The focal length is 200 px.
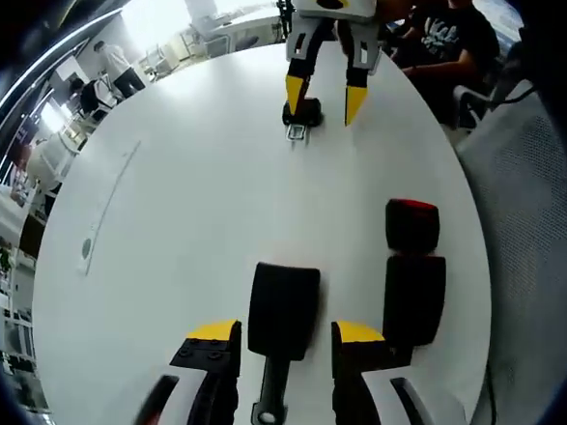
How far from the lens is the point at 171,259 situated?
0.676 ft

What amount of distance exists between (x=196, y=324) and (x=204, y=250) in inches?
3.10

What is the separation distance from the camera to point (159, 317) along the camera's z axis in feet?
0.58

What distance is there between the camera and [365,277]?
16.9cm

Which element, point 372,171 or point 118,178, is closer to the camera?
point 372,171

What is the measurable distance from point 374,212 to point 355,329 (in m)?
0.14

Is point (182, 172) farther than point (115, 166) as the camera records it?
No

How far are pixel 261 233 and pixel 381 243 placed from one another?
11.9 cm

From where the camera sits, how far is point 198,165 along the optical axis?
26.5 cm

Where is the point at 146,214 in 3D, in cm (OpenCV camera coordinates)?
(-19.4, 0.1, 24.3)

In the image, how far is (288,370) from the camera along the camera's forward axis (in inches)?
5.43

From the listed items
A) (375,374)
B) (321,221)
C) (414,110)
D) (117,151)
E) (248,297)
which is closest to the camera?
(375,374)

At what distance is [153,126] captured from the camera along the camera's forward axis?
0.36 m

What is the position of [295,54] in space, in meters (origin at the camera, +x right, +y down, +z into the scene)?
(0.013, -0.174, 0.176)

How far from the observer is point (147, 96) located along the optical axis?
0.49 meters

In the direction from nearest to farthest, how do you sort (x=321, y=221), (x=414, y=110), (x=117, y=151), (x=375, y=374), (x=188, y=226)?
(x=375, y=374) → (x=321, y=221) → (x=188, y=226) → (x=414, y=110) → (x=117, y=151)

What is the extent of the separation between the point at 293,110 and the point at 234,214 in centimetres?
13.5

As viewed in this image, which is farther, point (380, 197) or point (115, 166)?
point (115, 166)

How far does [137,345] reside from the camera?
16.1cm

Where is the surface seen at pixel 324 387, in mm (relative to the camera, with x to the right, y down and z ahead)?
(36, 152, 128)

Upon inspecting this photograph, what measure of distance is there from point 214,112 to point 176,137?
8.2cm

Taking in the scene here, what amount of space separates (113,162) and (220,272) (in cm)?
39.6

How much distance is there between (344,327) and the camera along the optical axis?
3.49 inches
